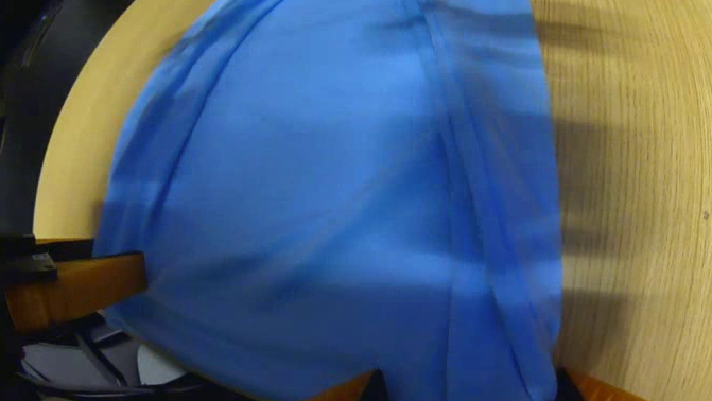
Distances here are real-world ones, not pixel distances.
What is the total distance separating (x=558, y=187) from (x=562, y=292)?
51 millimetres

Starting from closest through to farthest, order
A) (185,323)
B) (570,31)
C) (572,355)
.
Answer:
(572,355), (570,31), (185,323)

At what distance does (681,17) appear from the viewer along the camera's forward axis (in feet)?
0.36

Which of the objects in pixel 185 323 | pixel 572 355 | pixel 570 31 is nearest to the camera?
pixel 572 355

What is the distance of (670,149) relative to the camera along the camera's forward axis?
103mm

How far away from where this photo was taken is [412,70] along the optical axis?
15.4 centimetres

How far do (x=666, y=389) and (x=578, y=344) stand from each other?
59 millimetres

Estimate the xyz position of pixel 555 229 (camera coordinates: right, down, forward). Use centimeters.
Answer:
(7.9, 1.2, 11.8)

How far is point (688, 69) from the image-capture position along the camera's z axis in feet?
0.34

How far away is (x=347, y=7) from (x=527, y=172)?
154 mm

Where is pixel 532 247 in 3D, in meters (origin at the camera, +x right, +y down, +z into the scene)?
(0.068, 0.021, 0.118)

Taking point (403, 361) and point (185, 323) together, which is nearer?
point (403, 361)

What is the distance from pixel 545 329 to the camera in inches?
4.31

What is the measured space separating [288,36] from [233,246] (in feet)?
0.46

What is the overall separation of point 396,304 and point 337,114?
104mm

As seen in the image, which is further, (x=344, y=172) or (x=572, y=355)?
(x=344, y=172)

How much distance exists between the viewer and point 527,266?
0.383 feet

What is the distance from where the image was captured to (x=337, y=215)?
15.3 centimetres

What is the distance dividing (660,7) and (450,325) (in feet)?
0.81

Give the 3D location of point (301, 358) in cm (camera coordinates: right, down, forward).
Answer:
(-3.1, 8.3, 14.9)

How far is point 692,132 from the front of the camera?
9.9 centimetres

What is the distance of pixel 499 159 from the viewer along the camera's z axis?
5.09 inches

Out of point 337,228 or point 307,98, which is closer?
point 337,228
